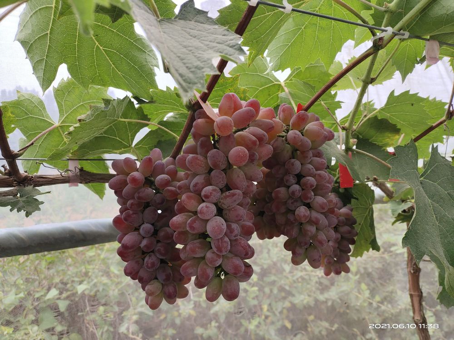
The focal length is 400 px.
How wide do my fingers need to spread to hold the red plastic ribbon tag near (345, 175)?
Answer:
16 millimetres
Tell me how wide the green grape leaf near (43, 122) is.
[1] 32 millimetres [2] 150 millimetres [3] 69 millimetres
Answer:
[2] 150 millimetres
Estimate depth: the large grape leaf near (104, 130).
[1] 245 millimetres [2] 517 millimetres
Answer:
[2] 517 millimetres
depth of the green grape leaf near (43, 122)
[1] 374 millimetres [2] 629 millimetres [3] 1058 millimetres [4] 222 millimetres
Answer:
[2] 629 millimetres
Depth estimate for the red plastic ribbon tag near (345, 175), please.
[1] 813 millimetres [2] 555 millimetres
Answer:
[2] 555 millimetres
